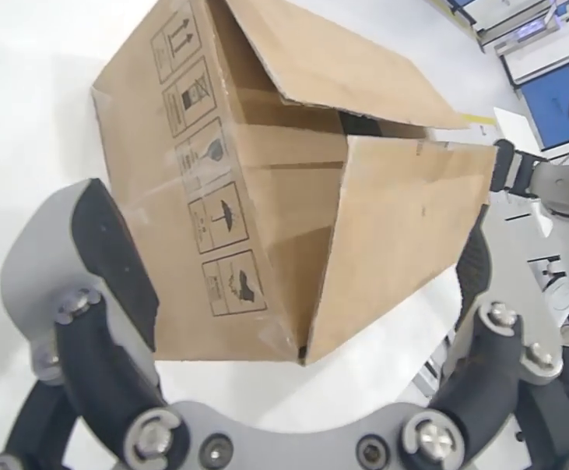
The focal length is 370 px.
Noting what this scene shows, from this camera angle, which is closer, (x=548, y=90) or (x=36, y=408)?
(x=36, y=408)

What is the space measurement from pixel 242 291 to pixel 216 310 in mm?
29

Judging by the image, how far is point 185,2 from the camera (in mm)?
212

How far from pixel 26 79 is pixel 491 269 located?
33.8 cm

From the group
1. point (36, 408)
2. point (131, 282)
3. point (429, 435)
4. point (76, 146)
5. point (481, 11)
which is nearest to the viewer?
point (429, 435)

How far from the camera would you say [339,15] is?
7.043 ft

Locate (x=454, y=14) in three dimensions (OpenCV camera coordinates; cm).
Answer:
(211.4, -272.3, 422.5)

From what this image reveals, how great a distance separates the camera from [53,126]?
11.23 inches

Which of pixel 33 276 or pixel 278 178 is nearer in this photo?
pixel 33 276

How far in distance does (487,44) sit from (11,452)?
6.211 m

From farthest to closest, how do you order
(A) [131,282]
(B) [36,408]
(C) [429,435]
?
(A) [131,282] > (B) [36,408] > (C) [429,435]

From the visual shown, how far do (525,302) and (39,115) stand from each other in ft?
1.085

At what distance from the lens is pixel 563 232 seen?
0.477 metres

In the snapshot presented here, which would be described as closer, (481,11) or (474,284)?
(474,284)

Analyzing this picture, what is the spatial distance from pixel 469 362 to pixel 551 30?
20.918 ft

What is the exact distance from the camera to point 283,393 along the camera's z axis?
39.8 centimetres

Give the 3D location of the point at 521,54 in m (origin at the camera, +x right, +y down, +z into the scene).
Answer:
(3.396, -2.572, 4.897)

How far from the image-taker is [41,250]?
8.7cm

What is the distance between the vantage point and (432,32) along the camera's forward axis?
3411mm

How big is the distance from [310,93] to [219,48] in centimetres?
6.0

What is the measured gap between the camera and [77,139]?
297 mm

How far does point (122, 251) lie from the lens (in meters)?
0.109

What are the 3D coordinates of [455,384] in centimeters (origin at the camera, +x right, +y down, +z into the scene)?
(3.3, 2.9, 7.5)
